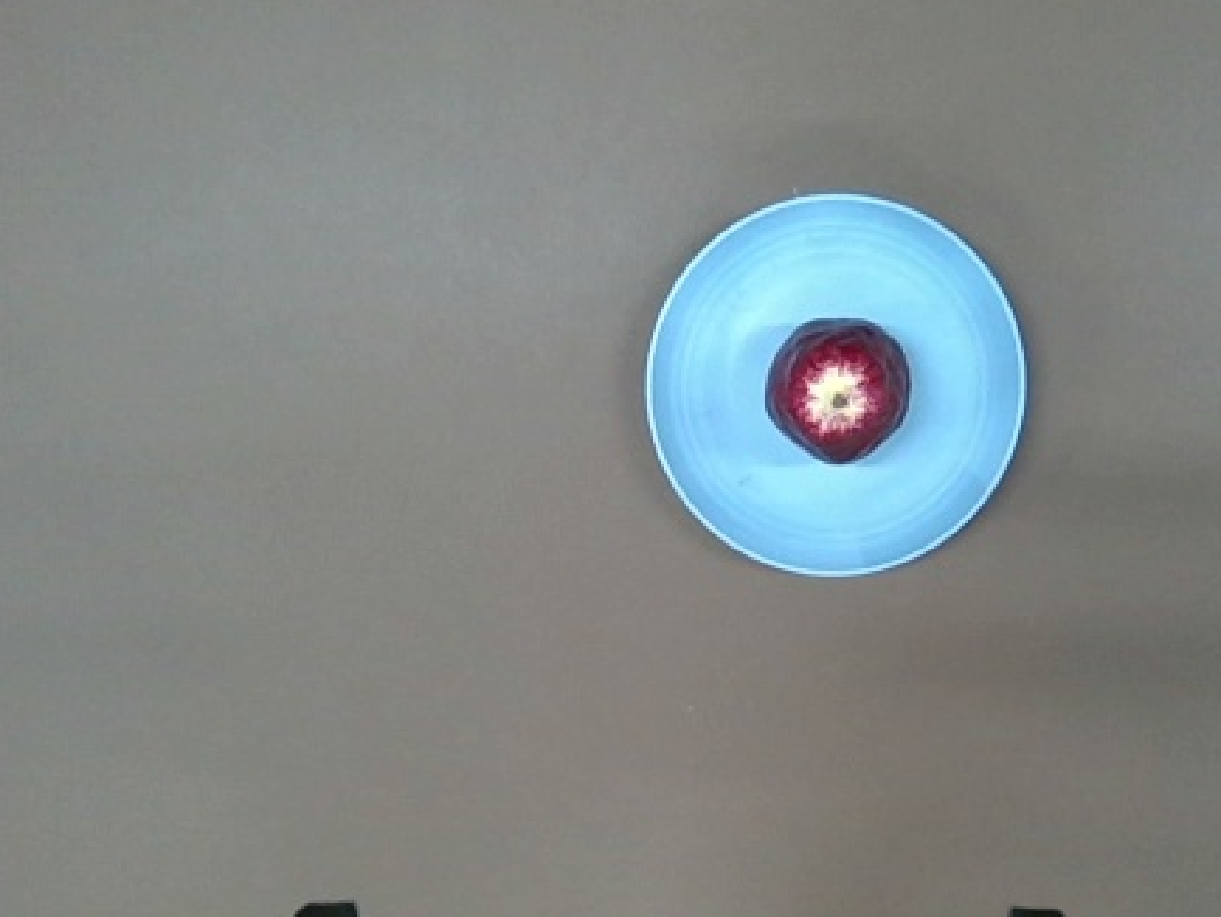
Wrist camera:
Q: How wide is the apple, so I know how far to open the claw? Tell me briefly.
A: Around 6.9 cm, I'd say.
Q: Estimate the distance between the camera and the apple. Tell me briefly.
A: Around 51.6 cm.
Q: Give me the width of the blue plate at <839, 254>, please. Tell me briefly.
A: It measures about 20.0 cm.
